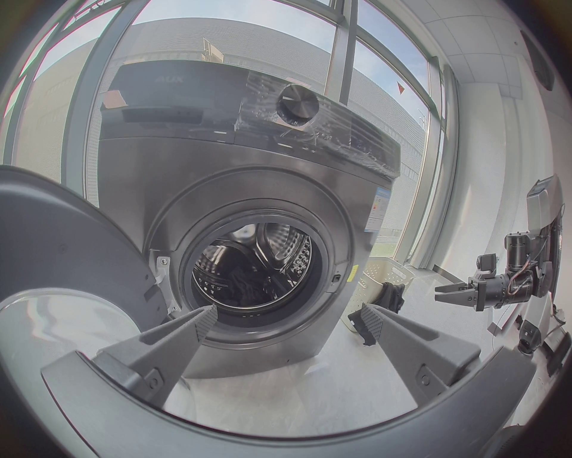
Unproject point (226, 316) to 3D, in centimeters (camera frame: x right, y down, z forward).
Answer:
(-15.1, 22.6, 35.3)

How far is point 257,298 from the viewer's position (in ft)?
1.505

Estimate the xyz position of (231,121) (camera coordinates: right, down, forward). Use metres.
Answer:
(-0.071, -0.142, 0.173)

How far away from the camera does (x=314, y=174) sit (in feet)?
0.819

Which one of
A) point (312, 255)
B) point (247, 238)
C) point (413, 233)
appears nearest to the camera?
point (312, 255)

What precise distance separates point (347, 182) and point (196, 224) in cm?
27.7

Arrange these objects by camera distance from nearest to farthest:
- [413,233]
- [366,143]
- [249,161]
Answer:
[249,161] < [366,143] < [413,233]

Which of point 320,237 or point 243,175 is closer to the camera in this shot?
point 243,175

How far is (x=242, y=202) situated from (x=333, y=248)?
0.227 metres

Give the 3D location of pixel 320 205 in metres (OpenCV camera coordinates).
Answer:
(0.066, -0.043, 0.285)

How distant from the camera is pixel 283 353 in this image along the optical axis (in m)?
0.442

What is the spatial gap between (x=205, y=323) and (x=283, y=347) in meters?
0.472

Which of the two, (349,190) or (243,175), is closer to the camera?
(243,175)

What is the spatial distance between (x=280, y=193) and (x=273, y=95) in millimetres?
151

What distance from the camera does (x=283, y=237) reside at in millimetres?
651

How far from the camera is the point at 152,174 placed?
165 mm

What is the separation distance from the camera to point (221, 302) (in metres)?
0.378

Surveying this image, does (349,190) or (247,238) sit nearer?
(349,190)

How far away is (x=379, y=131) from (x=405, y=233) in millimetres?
1909

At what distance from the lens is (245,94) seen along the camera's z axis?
0.165 metres

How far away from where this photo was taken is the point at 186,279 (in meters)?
0.242

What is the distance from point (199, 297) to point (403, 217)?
2.092m

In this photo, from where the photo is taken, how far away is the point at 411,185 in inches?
56.30
